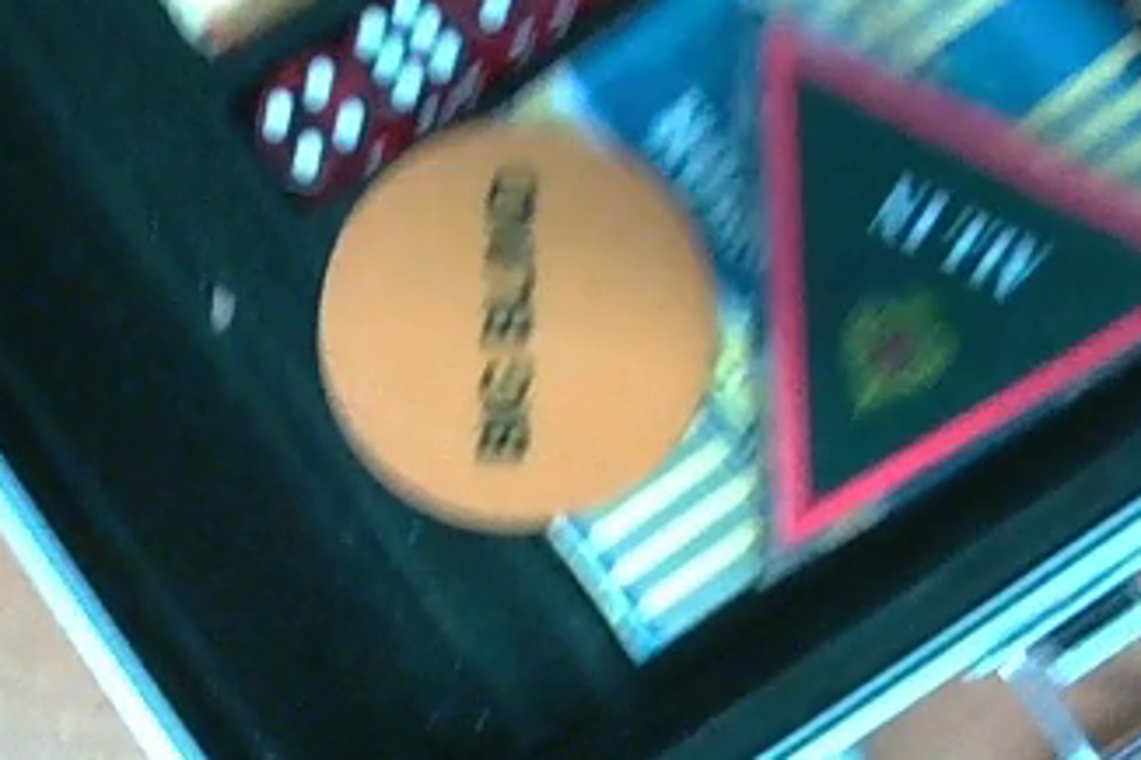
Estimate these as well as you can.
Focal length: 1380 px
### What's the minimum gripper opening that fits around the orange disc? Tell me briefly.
Around 47 millimeters, I'd say.

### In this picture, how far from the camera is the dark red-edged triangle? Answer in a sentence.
It's roughly 155 millimeters from the lens.

